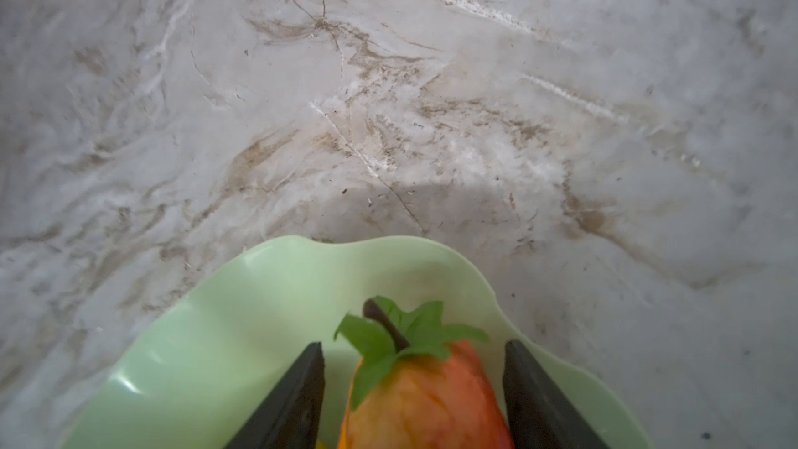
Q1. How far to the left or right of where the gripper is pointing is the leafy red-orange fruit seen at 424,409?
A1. Estimate: 0.3 cm right.

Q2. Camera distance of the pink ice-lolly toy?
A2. I don't see the pink ice-lolly toy anywhere in the frame.

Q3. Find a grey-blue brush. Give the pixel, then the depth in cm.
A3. I can't answer that: there isn't a grey-blue brush in the photo.

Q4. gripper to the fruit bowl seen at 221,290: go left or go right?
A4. I'm going with left.

